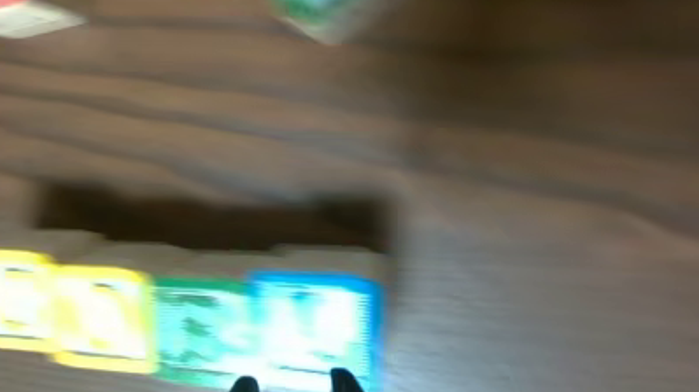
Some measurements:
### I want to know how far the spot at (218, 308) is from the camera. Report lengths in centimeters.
14.3 cm or so.

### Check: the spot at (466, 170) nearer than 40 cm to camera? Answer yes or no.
Yes

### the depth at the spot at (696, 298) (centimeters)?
Roughly 15.7 cm.

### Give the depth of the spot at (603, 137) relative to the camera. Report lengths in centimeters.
Somewhere near 15.6 cm.

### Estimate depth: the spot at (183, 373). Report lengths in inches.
It's roughly 5.8 in from the lens.

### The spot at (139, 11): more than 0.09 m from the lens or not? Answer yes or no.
Yes

